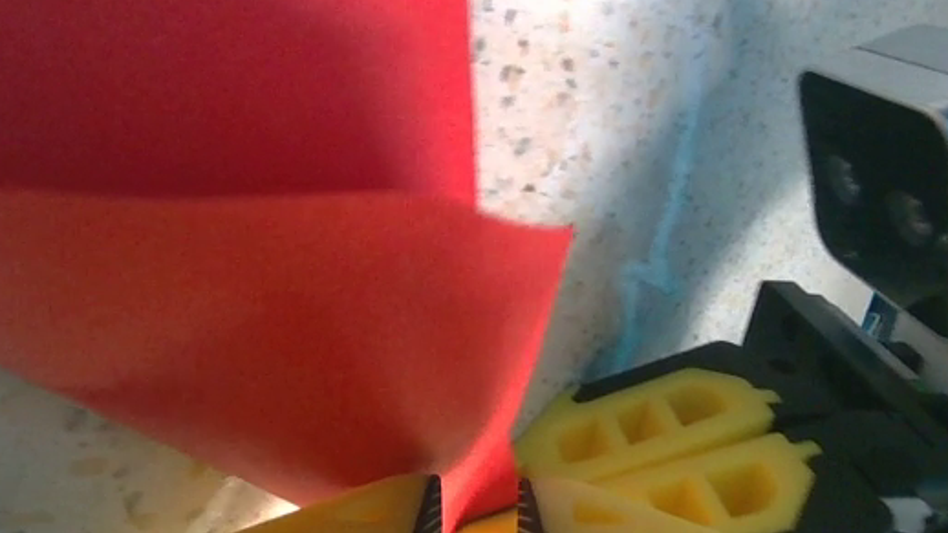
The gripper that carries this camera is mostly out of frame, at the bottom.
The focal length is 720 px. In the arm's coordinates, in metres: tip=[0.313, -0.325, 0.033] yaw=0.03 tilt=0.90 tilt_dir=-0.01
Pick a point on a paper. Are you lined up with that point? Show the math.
Paper: at (216, 83)
Going straight down, the gripper lands at: (415, 466)
Error right in the image ≈ -0.017 m
Error up in the image ≈ 0.058 m
Image right, in the arm's axes = (cos(yaw), sin(yaw)) = (cos(0.03), sin(0.03)) = (1.000, 0.030)
Image up, in the arm's axes = (-sin(yaw), cos(yaw)) = (-0.030, 1.000)
Move = error right × image right + error up × image up = -0.017 × (1.000, 0.030) + 0.058 × (-0.030, 1.000) = (-0.019, 0.057) m
New position = tip + move = (0.313, -0.325) + (-0.019, 0.057) = (0.294, -0.268) m
Length of the move = √((-0.019)² + 0.057²) = 0.060 m
Lined up (within 0.02 m)? 0.060 ≥ 0.02, so no
